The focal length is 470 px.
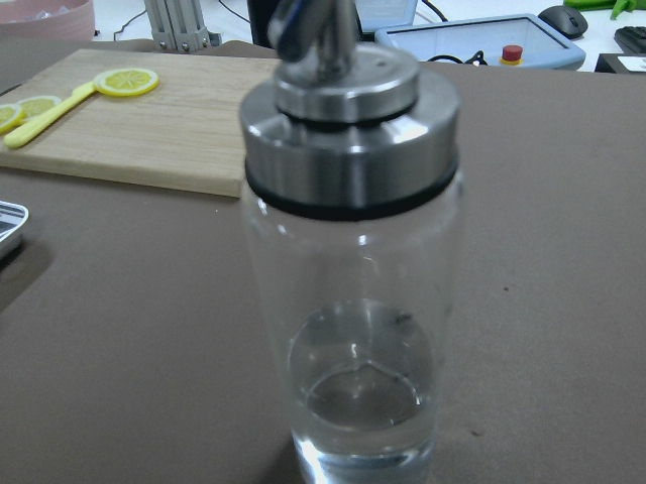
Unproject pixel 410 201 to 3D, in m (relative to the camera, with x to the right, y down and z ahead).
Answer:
(0.018, -0.008, 0.100)

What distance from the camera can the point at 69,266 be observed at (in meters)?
0.313

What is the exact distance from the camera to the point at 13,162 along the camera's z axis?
408 mm

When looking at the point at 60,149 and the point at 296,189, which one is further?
the point at 60,149

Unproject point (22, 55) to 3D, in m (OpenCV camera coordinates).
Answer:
(-0.412, -0.253, 0.634)

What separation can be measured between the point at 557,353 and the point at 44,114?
1.532 feet

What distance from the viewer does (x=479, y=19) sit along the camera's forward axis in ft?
2.773

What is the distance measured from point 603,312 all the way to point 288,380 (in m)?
0.202

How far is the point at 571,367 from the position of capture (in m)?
0.235

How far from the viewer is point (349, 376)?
0.132 meters

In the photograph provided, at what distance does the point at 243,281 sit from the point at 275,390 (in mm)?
81

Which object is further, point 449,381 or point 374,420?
point 449,381

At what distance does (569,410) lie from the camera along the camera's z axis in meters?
0.218

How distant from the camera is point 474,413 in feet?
0.721

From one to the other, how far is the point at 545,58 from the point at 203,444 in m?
0.725

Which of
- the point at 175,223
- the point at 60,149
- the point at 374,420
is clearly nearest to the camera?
the point at 374,420

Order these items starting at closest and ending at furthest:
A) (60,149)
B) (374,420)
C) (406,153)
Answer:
(406,153) → (374,420) → (60,149)

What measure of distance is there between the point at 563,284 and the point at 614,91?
11.50 inches

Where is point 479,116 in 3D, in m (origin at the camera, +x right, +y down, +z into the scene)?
(0.146, -0.116, 0.437)

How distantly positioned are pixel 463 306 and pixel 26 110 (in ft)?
1.465

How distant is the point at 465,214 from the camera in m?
0.330

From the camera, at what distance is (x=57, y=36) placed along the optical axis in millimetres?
867
